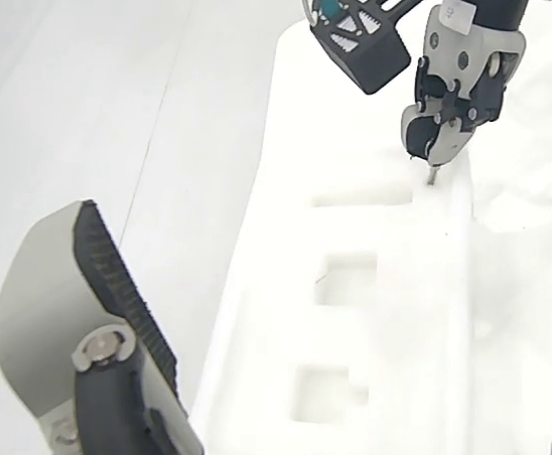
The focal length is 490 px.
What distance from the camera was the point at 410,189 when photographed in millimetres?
427

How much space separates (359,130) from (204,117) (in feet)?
4.00

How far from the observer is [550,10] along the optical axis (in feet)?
1.75

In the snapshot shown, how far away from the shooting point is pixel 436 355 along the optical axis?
33.3 centimetres

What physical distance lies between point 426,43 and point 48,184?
1.67 m

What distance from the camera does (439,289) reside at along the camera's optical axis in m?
0.36

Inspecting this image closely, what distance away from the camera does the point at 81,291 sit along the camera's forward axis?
97 millimetres

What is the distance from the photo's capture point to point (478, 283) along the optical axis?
0.38 metres

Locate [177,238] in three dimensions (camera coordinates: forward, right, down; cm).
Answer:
(140.4, -26.5, 2.9)

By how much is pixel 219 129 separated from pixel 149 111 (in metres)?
0.34

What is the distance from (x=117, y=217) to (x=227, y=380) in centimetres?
124.6

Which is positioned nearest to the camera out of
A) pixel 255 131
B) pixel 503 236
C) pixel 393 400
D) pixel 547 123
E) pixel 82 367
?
pixel 82 367

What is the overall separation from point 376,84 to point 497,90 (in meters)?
0.10

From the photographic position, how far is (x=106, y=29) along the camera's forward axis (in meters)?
2.31

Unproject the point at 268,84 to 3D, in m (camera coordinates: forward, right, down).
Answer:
(1.665, -0.025, -0.488)

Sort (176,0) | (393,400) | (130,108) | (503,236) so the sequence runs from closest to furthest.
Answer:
(393,400)
(503,236)
(130,108)
(176,0)

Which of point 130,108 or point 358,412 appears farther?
point 130,108

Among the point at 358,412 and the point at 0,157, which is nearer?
the point at 358,412

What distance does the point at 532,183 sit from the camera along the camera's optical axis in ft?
1.35

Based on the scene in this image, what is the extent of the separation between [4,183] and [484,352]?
190.0 centimetres

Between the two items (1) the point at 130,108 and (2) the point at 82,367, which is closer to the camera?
(2) the point at 82,367

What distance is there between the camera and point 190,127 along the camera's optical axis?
1.67 metres

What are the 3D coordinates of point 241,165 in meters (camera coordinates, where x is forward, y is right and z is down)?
(1.476, -0.100, -0.184)
